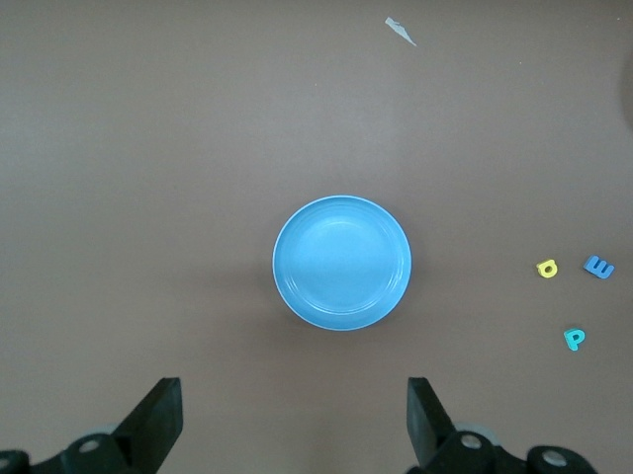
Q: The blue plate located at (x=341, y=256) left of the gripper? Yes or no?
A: no
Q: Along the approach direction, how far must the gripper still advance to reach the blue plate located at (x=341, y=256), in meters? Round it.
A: About 0.40 meters.
